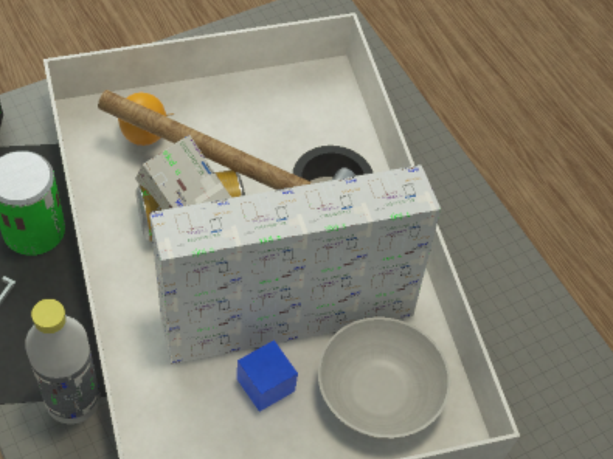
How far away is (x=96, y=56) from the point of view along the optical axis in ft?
4.23

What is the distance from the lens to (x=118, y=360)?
1134 millimetres

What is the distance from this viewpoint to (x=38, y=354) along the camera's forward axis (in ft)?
3.19

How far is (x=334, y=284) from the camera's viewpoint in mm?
1094

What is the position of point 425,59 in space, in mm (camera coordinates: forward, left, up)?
(2717, -307, 436)

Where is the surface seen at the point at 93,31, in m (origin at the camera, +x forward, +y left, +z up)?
(2.683, 0.547, 0.508)

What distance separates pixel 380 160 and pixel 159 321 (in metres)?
0.36

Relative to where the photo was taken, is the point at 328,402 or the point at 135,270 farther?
the point at 135,270

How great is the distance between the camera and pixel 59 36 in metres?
2.67

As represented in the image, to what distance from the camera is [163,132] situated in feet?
3.97

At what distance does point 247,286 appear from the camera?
105.3cm

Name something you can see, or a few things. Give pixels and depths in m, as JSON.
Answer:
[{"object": "hammer", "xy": [204, 143], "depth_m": 1.203}, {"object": "bottle", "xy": [62, 363], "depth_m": 0.977}, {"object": "box", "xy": [292, 261], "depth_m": 1.041}]

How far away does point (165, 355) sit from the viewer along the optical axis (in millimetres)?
1142

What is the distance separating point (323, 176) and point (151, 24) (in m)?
1.55

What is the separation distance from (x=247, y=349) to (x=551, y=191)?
59.98 inches

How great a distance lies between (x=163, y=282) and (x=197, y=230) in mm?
62
